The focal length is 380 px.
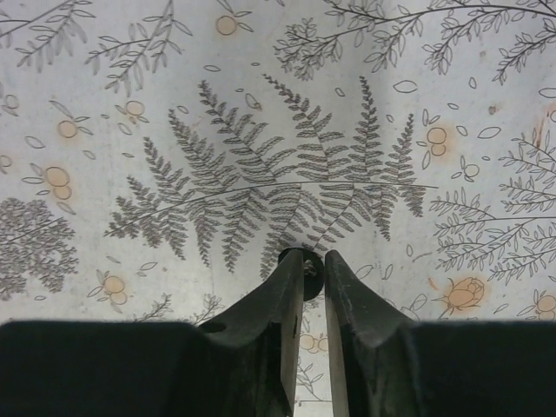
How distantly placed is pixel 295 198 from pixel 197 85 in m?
0.068

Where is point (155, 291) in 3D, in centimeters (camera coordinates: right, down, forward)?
(-6.3, 4.3, 20.2)

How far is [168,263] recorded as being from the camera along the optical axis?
19.7cm

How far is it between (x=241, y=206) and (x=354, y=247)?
0.059 meters

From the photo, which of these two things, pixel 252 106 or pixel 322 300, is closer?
pixel 252 106

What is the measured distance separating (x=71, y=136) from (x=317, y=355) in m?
0.165

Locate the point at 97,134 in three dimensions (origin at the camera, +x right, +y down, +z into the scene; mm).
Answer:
(-83, -35, 184)

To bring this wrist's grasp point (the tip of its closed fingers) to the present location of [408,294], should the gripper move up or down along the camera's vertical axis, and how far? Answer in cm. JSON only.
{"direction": "down", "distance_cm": 2.5}

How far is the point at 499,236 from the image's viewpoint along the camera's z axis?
17.7cm

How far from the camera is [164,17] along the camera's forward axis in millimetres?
168

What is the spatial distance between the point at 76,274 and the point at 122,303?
2.8cm

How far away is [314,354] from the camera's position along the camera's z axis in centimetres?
20.3

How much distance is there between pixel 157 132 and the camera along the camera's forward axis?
7.11 inches

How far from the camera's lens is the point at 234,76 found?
6.73 inches

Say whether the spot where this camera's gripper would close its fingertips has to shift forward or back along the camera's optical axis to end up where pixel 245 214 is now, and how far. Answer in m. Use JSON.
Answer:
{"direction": "forward", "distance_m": 0.038}

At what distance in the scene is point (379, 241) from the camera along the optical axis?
18.4 centimetres

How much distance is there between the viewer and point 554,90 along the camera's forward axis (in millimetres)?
158

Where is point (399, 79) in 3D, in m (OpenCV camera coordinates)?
(0.054, -0.058, 0.164)

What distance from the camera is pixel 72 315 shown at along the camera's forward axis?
0.689ft

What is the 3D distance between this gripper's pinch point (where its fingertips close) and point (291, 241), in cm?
4.0

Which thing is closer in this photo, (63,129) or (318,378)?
(63,129)

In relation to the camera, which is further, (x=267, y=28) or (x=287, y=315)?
(x=267, y=28)

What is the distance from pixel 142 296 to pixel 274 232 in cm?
7.8

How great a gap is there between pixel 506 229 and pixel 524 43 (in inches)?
3.39

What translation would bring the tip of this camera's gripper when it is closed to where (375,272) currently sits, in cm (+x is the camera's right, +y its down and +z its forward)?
(3.6, 1.3, 4.0)

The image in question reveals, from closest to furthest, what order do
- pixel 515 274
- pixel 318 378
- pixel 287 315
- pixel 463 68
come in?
pixel 287 315 → pixel 463 68 → pixel 515 274 → pixel 318 378

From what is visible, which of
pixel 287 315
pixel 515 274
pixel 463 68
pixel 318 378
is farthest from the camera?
pixel 318 378
